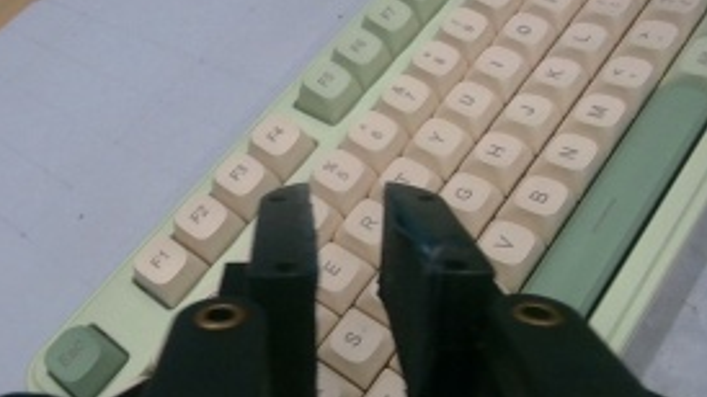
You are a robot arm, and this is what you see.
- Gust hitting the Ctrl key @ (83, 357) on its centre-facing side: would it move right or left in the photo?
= left
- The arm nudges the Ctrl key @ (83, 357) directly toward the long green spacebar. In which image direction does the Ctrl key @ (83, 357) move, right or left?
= right
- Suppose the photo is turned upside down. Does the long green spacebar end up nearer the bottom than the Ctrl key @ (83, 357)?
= yes
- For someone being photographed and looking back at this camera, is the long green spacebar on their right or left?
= left
